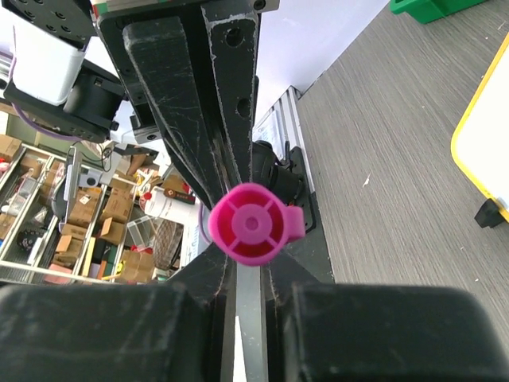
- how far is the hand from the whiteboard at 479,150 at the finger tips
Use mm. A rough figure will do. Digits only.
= 276
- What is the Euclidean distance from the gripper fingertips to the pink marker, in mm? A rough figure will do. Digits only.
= 76
